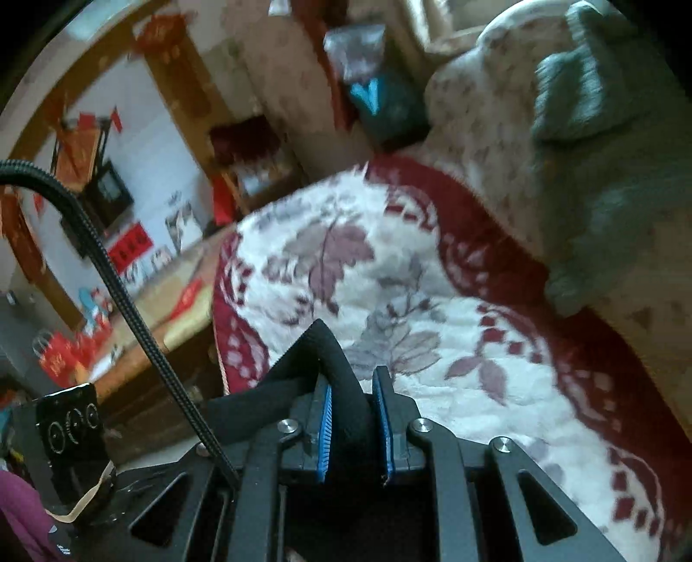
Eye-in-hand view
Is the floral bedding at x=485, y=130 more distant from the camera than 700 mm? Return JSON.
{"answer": false}
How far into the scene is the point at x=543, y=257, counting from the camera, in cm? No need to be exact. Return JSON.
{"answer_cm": 29}
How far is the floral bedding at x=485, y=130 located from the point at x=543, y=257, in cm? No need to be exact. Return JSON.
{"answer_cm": 28}
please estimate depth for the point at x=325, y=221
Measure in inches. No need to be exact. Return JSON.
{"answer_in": 17}
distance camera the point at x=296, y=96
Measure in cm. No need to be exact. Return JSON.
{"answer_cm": 101}
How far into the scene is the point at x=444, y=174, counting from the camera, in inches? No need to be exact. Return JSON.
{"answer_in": 17}
